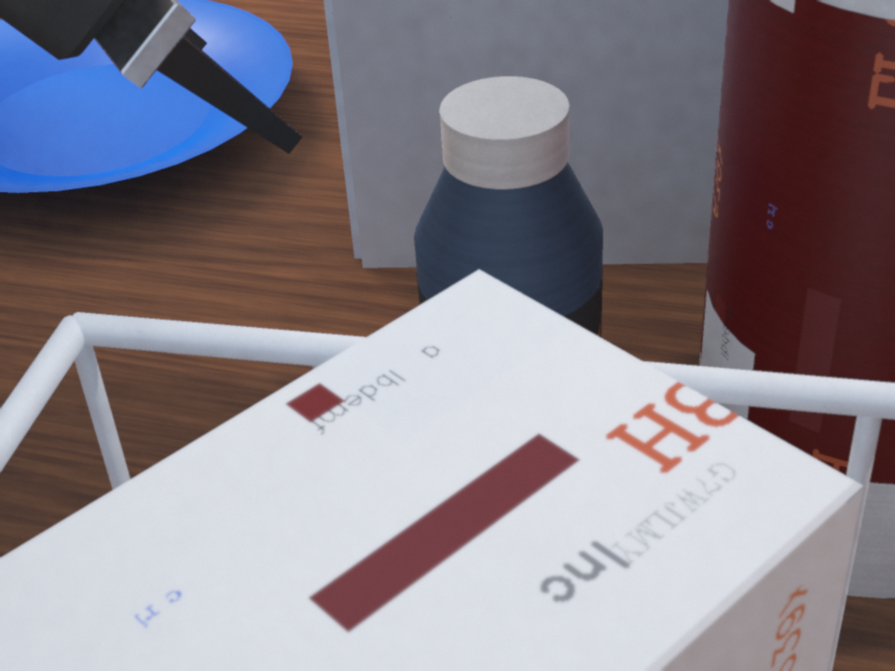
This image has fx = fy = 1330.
> How much farther away does pixel <531, 73> sit than pixel <511, 506>?
a: 29.1 in
b: 5.9 in
c: 10.0 in
d: 17.1 in
c
> Is pixel <315, 0> more remote from the camera than pixel <466, 336>?
a: No
b: Yes
b
> Compare the depth of pixel <583, 153> and pixel <517, 403>. Which is farther?
a: pixel <583, 153>
b: pixel <517, 403>
a
